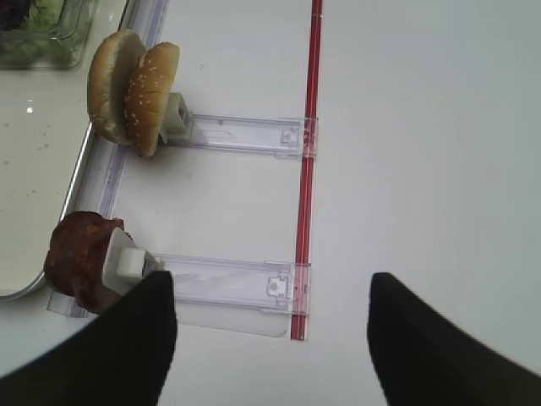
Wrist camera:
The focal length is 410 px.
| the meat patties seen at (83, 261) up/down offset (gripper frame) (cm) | 6.2 down |
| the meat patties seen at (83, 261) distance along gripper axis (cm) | 12.5 |
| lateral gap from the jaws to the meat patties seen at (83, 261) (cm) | 11.7 left |
